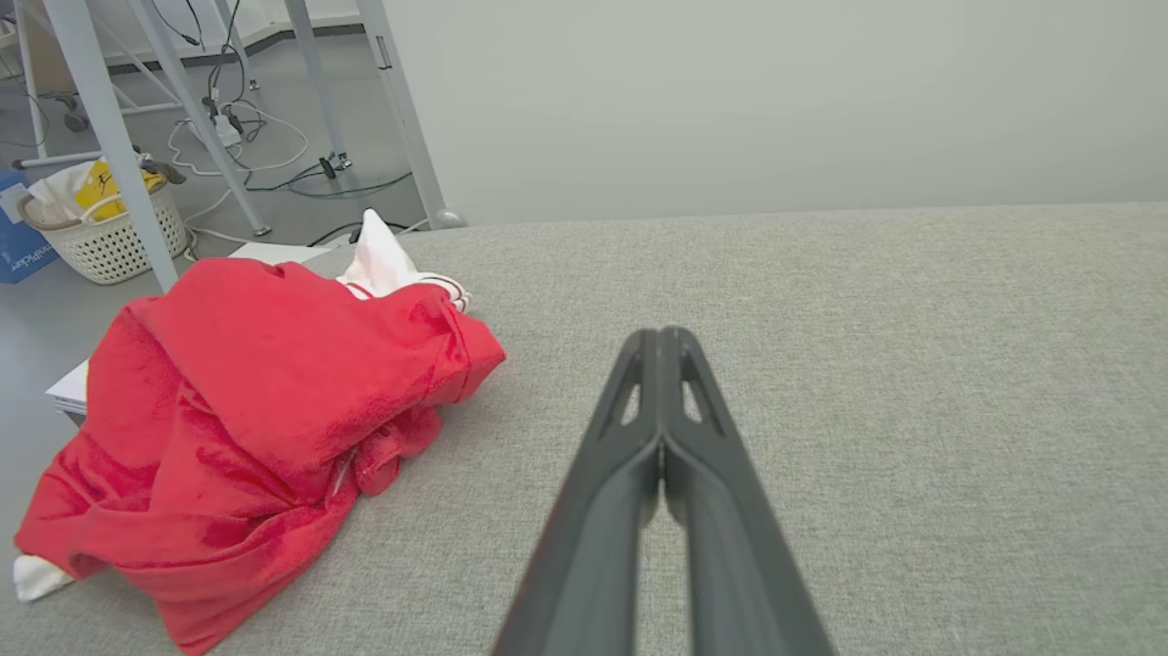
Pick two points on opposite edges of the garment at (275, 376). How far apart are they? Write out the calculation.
Real size ≈ 23.3 cm
Edge pixels: (73, 582), (401, 249)
Apparent size = √((401 - 73)² + (582 - 249)²) = 467 px
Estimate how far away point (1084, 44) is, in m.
0.553
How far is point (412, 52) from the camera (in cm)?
63.7
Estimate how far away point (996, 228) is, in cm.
41.2
